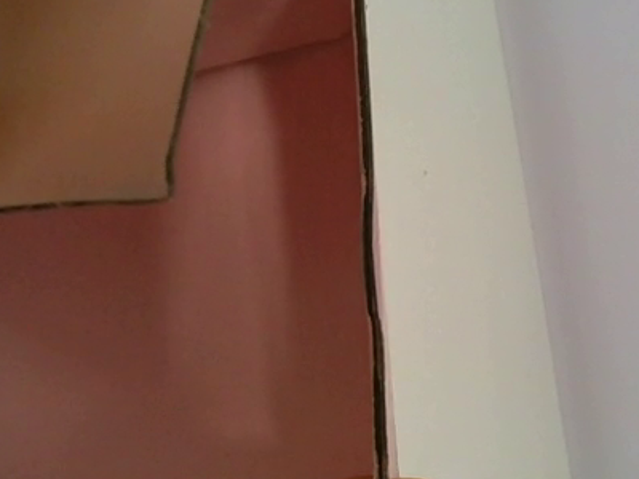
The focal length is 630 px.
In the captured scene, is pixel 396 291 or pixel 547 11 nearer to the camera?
pixel 396 291

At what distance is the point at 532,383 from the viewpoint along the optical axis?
44.3 centimetres

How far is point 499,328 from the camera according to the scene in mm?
399

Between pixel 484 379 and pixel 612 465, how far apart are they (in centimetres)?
26.6

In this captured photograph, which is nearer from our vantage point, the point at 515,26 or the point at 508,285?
the point at 508,285

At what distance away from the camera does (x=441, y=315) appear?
13.06 inches

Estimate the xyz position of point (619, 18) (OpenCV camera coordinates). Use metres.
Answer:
(0.225, -0.167, 0.455)

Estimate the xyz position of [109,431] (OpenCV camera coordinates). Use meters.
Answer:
(-0.043, 0.039, 0.130)

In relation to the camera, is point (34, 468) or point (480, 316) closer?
point (34, 468)

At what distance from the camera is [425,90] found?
346 millimetres

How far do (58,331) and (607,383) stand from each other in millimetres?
512

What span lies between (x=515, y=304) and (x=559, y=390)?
15.7 cm

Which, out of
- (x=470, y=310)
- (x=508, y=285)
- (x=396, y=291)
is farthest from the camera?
(x=508, y=285)

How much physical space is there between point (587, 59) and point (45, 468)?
18.69 inches

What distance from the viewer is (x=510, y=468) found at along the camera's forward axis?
390 mm

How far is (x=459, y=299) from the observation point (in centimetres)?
35.3

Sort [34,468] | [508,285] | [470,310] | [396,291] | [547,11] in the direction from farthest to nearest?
[547,11] → [508,285] → [470,310] → [396,291] → [34,468]

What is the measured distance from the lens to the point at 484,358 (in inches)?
14.72

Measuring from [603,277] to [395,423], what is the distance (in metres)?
0.309

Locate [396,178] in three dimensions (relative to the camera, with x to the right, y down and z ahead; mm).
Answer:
(39, -30, 308)

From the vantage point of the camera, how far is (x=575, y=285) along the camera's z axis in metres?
0.520

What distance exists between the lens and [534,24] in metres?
0.489

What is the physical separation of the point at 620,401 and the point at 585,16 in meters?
0.325
